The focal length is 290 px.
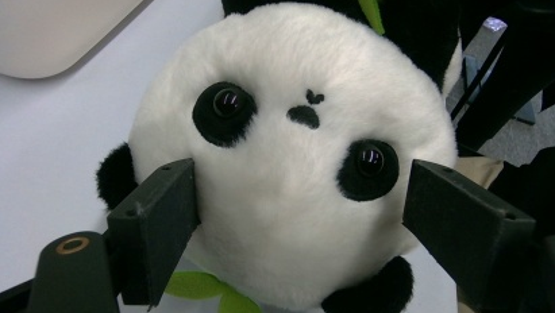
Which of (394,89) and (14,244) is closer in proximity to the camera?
(394,89)

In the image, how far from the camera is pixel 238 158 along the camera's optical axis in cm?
9.2

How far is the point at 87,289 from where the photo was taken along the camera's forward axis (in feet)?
0.157

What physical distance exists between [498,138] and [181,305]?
1400mm

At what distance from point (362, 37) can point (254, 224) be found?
2.92 inches

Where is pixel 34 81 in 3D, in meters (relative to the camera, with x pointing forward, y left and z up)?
(0.203, 0.171, 0.053)

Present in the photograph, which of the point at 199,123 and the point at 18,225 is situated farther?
the point at 18,225

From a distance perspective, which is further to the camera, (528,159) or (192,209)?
(528,159)

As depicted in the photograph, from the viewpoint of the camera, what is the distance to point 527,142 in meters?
1.186

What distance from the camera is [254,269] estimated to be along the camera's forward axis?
0.097 metres

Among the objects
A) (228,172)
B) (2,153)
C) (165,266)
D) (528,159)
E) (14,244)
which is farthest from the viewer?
(528,159)

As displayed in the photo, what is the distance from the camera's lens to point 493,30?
153.0 cm

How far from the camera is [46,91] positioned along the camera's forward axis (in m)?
0.201

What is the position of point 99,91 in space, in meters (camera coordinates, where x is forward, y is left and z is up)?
(0.208, 0.128, 0.047)

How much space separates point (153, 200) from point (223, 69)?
4.7 cm

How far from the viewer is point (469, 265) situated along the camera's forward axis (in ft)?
0.213

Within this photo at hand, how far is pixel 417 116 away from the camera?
91 millimetres

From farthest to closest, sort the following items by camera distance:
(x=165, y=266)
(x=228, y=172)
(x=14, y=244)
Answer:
(x=14, y=244), (x=228, y=172), (x=165, y=266)

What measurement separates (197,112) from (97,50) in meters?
0.187

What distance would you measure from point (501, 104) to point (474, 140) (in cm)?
9.1

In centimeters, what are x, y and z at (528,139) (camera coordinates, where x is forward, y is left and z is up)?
(119.2, -102.3, 6.8)

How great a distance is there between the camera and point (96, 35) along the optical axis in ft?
0.708

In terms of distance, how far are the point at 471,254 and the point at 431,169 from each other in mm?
24
